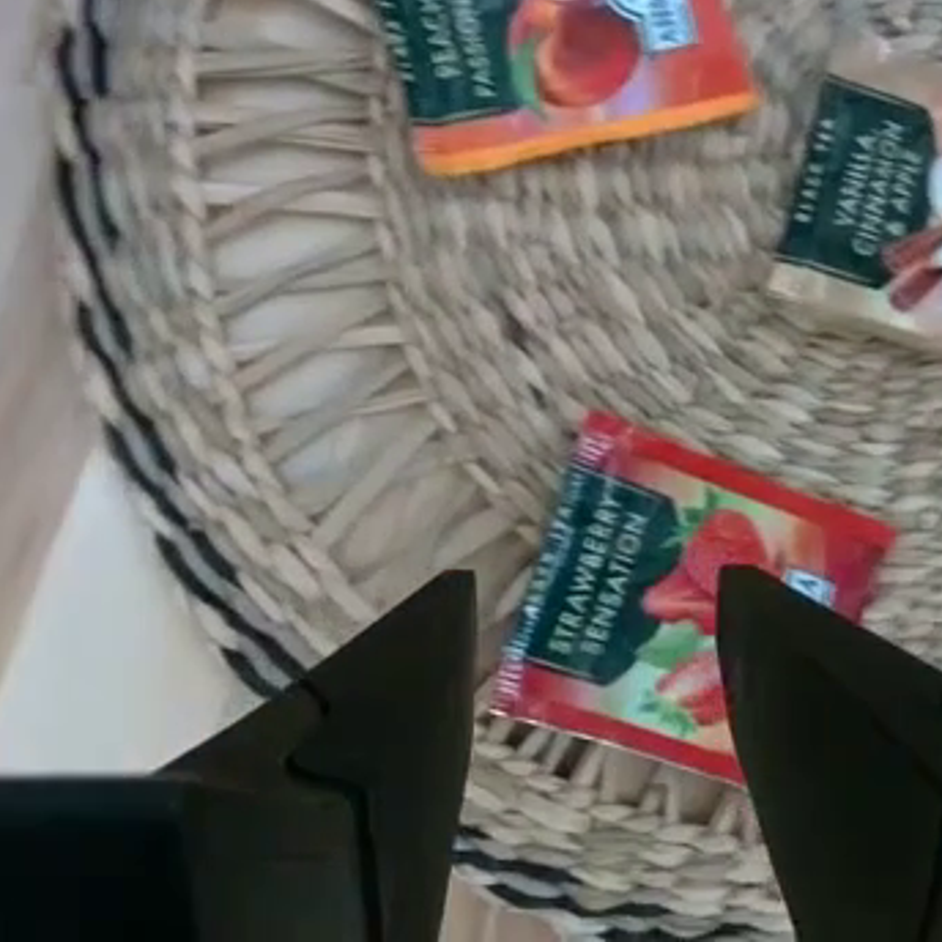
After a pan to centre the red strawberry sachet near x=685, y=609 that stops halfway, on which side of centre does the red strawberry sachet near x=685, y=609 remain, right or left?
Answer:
right
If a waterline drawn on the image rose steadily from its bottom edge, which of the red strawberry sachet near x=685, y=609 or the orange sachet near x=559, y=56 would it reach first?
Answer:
the red strawberry sachet
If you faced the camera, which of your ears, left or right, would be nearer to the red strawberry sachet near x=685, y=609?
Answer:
left
